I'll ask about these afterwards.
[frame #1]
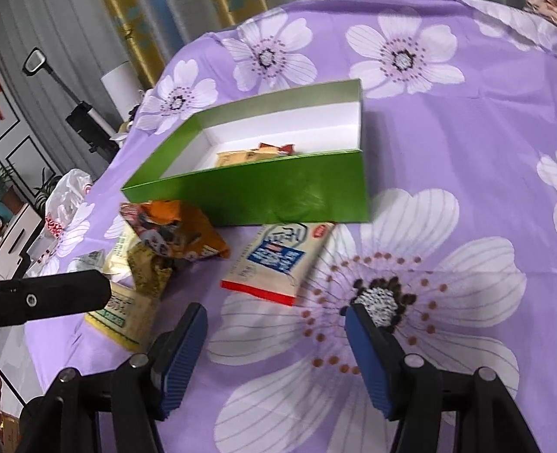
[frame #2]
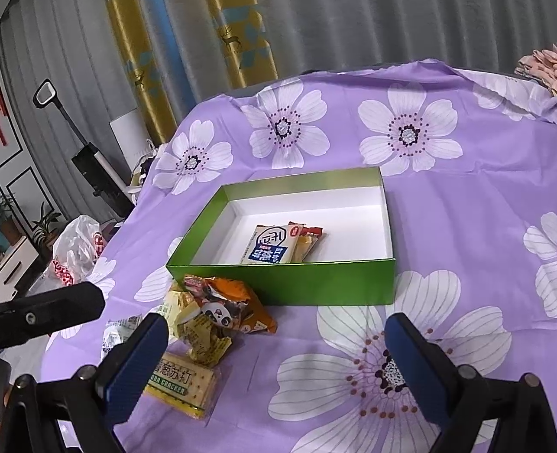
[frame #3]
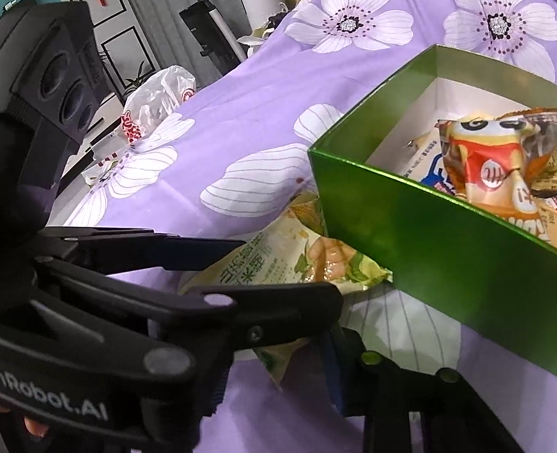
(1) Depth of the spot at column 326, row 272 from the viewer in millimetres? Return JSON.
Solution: {"result_mm": 105}
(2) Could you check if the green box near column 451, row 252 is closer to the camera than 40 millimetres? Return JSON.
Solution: {"result": false}
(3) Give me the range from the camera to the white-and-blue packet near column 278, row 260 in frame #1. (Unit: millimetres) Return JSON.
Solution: {"result_mm": 208}
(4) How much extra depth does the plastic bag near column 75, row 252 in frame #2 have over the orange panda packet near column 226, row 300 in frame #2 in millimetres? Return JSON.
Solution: {"result_mm": 467}
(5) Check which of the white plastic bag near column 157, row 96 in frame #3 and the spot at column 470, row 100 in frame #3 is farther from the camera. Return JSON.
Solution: {"result": "white plastic bag near column 157, row 96 in frame #3"}
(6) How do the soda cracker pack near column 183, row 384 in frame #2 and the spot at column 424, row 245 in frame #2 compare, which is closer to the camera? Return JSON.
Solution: {"result": "soda cracker pack near column 183, row 384 in frame #2"}
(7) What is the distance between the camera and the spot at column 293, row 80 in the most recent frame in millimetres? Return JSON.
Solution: {"result_mm": 298}
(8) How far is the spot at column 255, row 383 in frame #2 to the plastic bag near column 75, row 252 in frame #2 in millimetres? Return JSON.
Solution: {"result_mm": 827}
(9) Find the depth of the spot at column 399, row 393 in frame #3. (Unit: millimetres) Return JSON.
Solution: {"result_mm": 60}
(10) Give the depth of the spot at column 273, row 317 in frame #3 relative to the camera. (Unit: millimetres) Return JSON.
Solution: {"result_mm": 68}
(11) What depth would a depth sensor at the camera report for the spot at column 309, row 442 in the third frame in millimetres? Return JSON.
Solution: {"result_mm": 84}
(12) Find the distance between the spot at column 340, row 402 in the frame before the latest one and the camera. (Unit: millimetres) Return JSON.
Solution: {"result_mm": 193}
